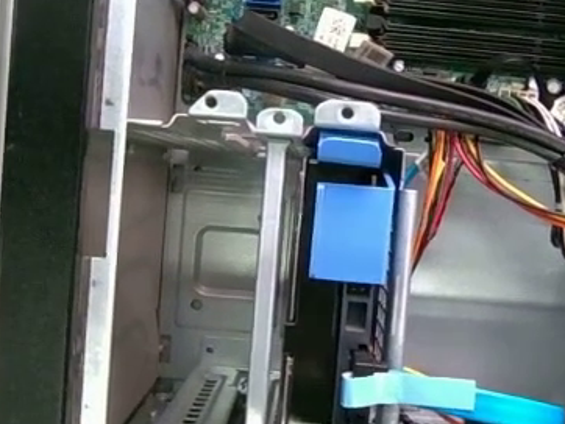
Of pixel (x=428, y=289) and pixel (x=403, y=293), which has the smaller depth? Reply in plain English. Pixel (x=403, y=293) is nearer the lens.
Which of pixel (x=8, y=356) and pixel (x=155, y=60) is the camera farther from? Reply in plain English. My answer is pixel (x=155, y=60).
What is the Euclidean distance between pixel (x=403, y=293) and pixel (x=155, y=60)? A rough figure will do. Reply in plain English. They're about 148 mm apart.
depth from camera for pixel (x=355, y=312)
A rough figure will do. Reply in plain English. Close to 172 mm.
